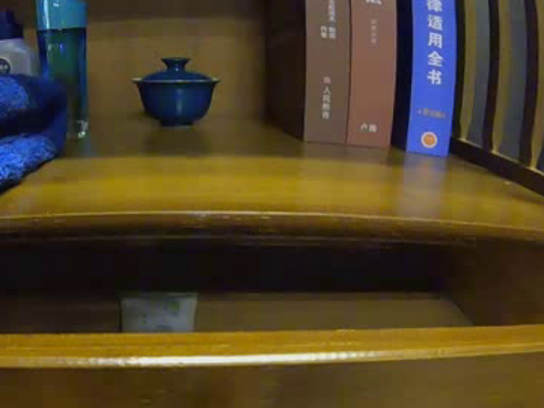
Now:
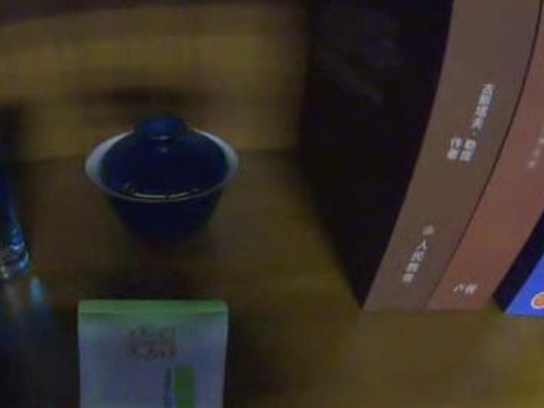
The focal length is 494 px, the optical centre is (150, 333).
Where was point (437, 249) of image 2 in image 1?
[337, 93]
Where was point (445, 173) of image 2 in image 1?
[323, 46]
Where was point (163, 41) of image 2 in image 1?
[177, 40]
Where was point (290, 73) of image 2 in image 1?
[254, 61]
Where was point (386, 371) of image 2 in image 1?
[319, 151]
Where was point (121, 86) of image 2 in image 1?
[149, 67]
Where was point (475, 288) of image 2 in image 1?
[376, 127]
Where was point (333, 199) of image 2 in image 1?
[282, 111]
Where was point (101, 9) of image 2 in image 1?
[142, 19]
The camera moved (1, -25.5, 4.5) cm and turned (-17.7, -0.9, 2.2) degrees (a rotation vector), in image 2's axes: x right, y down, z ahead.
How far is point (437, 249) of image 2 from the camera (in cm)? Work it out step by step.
Match in image 1: (337, 93)
Lens distortion: too large to triangulate
Depth ≈ 18.8 cm
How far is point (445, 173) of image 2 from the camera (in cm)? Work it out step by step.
Match in image 1: (323, 46)
Lens distortion: too large to triangulate
Depth ≈ 15.6 cm
